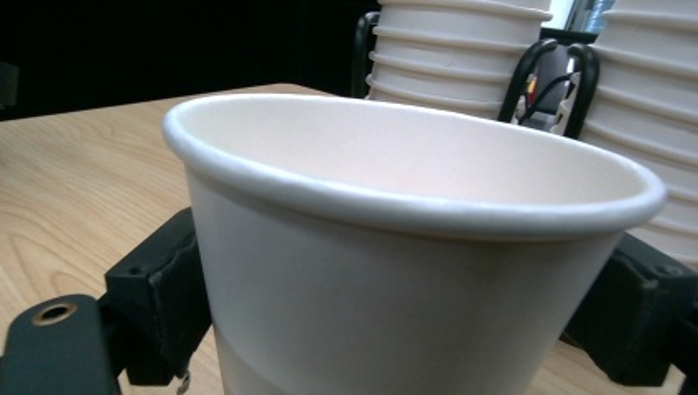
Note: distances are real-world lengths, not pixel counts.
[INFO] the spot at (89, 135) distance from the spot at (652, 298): 411 millimeters
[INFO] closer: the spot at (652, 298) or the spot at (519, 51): The spot at (652, 298)
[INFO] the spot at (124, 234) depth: 210 millimeters
